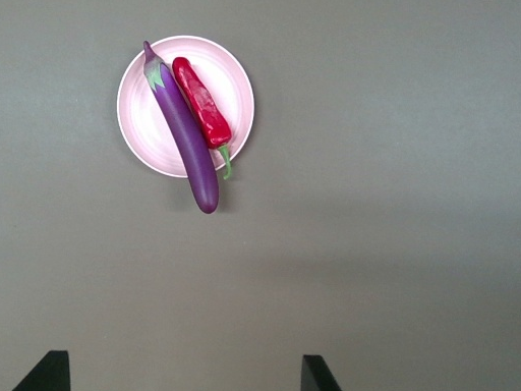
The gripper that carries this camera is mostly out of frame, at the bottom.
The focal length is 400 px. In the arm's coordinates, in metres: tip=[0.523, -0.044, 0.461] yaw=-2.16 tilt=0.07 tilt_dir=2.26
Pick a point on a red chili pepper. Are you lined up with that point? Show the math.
Red chili pepper: at (215, 127)
Where the gripper would land: (210, 222)
Offset right in the image ~ 0.011 m
Offset up in the image ~ 0.140 m
Image right, in the arm's axes = (cos(yaw), sin(yaw)) = (cos(-2.16), sin(-2.16)) = (-0.556, -0.831)
Image up, in the arm's axes = (-sin(yaw), cos(yaw)) = (0.831, -0.556)
Move = offset right * image right + offset up * image up = 0.011 * (-0.556, -0.831) + 0.140 * (0.831, -0.556) = (0.110, -0.087) m
Goal = tip + move = (0.523, -0.044) + (0.110, -0.087) = (0.633, -0.131) m
Length of the move = sqrt(0.110**2 + (-0.087)**2) = 0.140 m
Lined up (within 0.02 m)? 0.140 >= 0.02, so no
